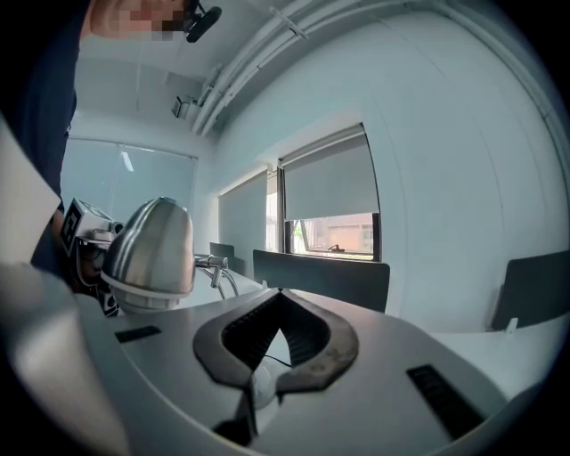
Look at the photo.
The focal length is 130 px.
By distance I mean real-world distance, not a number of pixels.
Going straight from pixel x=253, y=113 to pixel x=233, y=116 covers 0.759 m.
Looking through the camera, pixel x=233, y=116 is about 1.721 m away.
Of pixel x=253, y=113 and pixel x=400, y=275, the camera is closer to pixel x=400, y=275.
